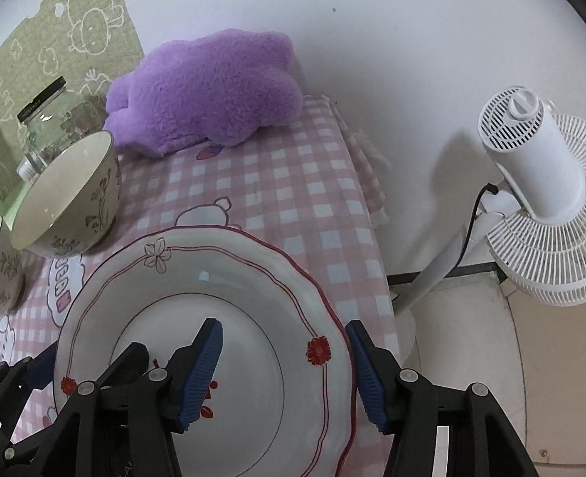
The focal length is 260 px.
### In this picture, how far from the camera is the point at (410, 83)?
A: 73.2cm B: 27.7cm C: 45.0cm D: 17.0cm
B

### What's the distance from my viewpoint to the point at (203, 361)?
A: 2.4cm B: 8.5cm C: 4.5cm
B

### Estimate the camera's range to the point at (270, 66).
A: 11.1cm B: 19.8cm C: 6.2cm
B

